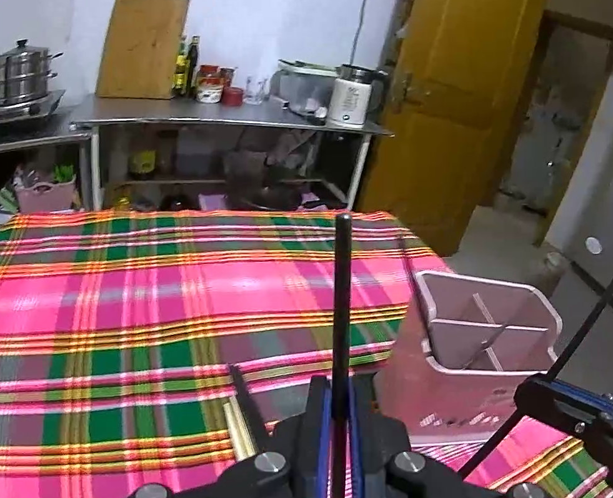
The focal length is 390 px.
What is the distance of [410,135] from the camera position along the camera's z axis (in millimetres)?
1640

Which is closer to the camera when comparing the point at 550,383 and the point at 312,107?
the point at 550,383

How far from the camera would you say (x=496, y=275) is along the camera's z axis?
7.138 feet

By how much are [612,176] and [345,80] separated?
2229 millimetres

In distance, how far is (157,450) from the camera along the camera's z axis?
0.277m

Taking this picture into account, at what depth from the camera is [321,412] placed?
9.5 cm

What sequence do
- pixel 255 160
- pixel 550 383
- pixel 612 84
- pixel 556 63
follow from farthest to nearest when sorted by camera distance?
pixel 556 63 → pixel 612 84 → pixel 255 160 → pixel 550 383

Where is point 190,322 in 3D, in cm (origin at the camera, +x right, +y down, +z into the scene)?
(-13.0, 7.9, 41.2)

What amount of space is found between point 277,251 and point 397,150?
4.068 ft

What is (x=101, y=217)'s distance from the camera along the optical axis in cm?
57.8

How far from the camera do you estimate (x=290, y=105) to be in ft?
5.021

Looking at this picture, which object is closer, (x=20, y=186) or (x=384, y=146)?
(x=20, y=186)

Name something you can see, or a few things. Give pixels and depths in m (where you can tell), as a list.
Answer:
- cutting board [143, 45]: 1.272 m
- steamer pot [21, 76]
- kettle [352, 98]: 1.339 m
- open wooden door [455, 64]: 1.518 m
- black chopstick [341, 307]: 0.105 m

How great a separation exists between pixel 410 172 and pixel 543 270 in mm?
1494

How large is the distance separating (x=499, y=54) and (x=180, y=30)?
1.470 meters

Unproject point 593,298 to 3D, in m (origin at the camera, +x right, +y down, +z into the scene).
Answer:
(0.891, 0.135, 0.951)

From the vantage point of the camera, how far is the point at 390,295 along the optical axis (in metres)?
0.536

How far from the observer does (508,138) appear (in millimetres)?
3071
